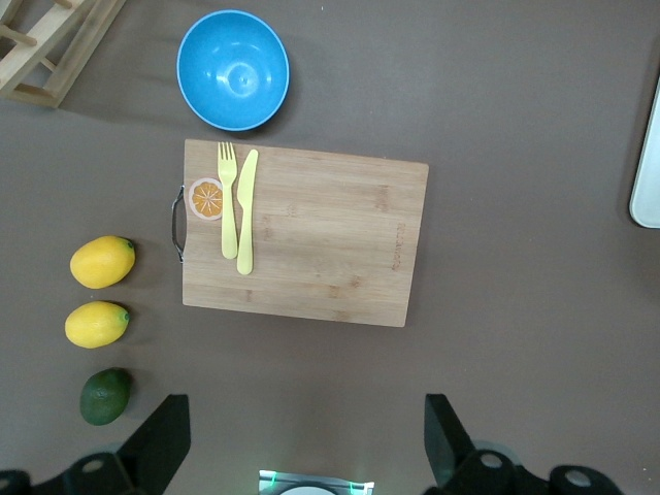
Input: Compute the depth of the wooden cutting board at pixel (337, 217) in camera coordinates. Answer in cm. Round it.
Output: Around 55 centimeters.
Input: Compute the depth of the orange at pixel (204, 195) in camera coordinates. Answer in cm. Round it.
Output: Around 54 centimeters.
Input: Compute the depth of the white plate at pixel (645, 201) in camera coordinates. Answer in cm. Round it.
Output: Around 55 centimeters.
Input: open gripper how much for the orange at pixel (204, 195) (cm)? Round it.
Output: About 5 centimeters across.
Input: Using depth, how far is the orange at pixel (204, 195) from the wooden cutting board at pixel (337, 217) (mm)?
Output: Straight line: 183 millimeters.
